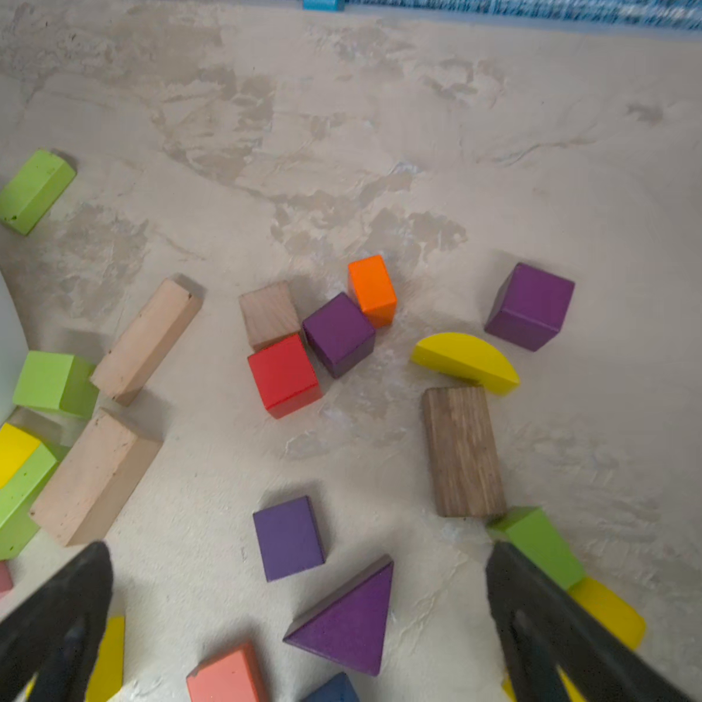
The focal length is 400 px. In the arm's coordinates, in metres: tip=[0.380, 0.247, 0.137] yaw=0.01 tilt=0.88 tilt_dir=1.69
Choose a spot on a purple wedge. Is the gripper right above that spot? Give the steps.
Purple wedge: pixel (347, 620)
Going straight down, the gripper lands at: (331, 551)
Gap right in the image: about 0.008 m
Gap up in the image: about -0.024 m
Image right, in the arm's axes = (cos(yaw), sin(yaw)) = (cos(0.01), sin(0.01)) = (1.000, 0.010)
Image up, in the arm's axes = (-sin(yaw), cos(yaw)) = (-0.010, 1.000)
Move = gap right * image right + gap up * image up = 0.008 * (1.000, 0.010) + (-0.024) * (-0.010, 1.000) = (0.008, -0.024) m
Goal = tip + move = (0.380, 0.247) + (0.008, -0.024) = (0.388, 0.223) m
Distance to move = sqrt(0.008^2 + (-0.024)^2) = 0.025 m
Lined up (within 0.02 m)? 0.025 >= 0.02, so no
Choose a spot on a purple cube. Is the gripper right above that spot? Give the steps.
Purple cube: pixel (287, 539)
Going straight down, the gripper lands at: (331, 551)
Gap right in the image: about -0.021 m
Gap up in the image: about 0.006 m
Image right, in the arm's axes = (cos(yaw), sin(yaw)) = (cos(0.01), sin(0.01)) = (1.000, 0.010)
Image up, in the arm's axes = (-sin(yaw), cos(yaw)) = (-0.010, 1.000)
Move = gap right * image right + gap up * image up = -0.021 * (1.000, 0.010) + 0.006 * (-0.010, 1.000) = (-0.021, 0.006) m
Goal = tip + move = (0.380, 0.247) + (-0.021, 0.006) = (0.359, 0.253) m
Distance to move = sqrt((-0.021)^2 + 0.006^2) = 0.022 m
Lined up (within 0.02 m)? 0.022 >= 0.02, so no
